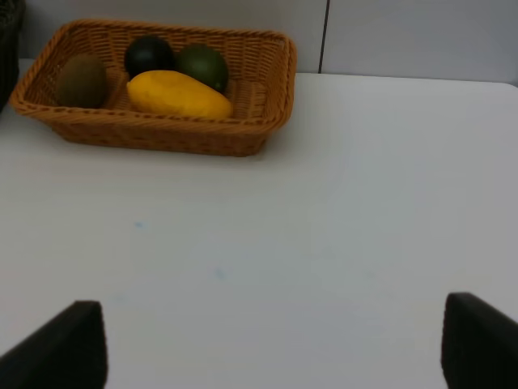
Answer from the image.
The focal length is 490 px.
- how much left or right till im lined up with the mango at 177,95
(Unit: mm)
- left by 79 millimetres
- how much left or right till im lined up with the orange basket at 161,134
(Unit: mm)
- left by 97 millimetres
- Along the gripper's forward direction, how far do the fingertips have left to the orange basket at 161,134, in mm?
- 419 millimetres
